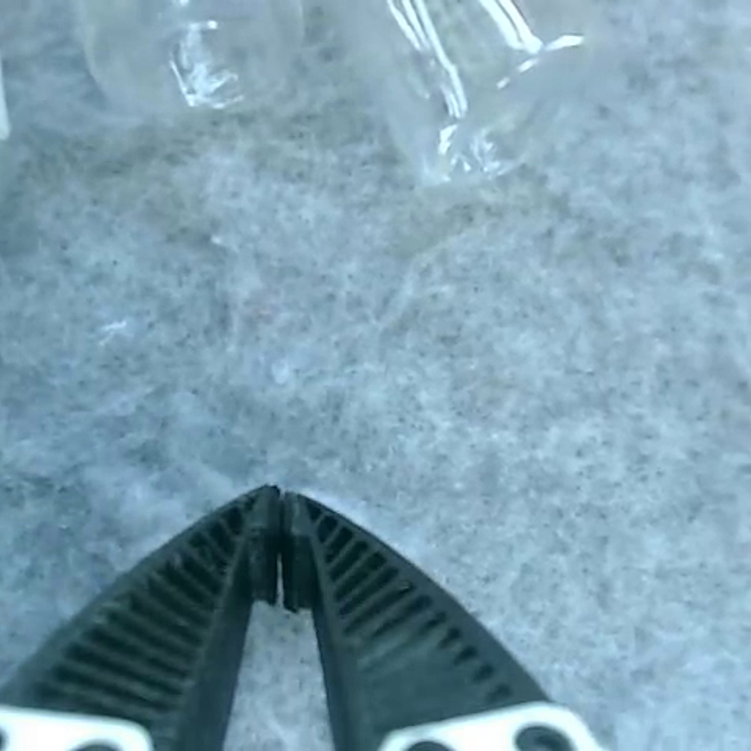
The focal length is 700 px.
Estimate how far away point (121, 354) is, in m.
0.141
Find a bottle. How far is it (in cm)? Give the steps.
Location: (166, 58)
Edge pixels: (88, 59), (293, 59)
Apparent size = 293 − 88 = 205 px
True size ≈ 4.5 cm
Distance from the camera = focal length × true size / apparent size = 700 × 4.5 / 205 = 15.4 cm
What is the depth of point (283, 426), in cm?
13.9
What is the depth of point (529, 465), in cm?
14.0
